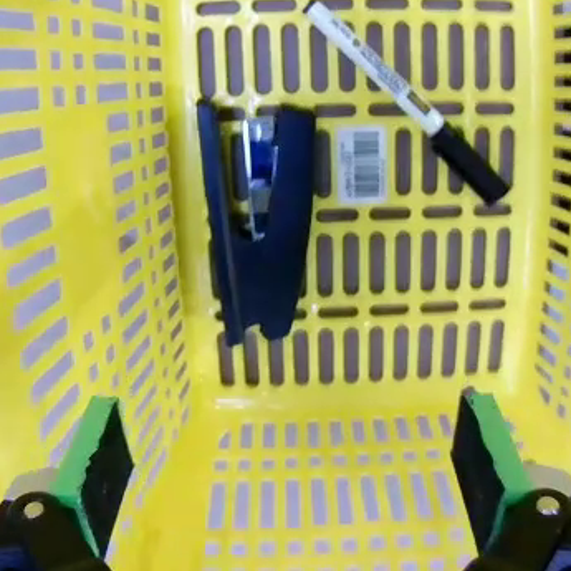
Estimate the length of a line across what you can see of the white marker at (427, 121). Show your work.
True size ≈ 13.3 cm
Endpoints: (311, 5), (501, 196)
Size in the image = √((501 - 311)² + (196 - 5)²) = 269 px
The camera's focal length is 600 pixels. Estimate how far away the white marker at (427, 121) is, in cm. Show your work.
Distance = focal length × true size / size in the image = 600 × 13.3 / 269 = 29.7 cm
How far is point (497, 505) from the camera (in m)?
0.10
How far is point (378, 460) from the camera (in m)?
0.28
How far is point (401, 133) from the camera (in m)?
0.30
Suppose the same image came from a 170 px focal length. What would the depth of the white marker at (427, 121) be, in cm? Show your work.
Distance = focal length × true size / size in the image = 170 × 13.3 / 269 = 8.4 cm
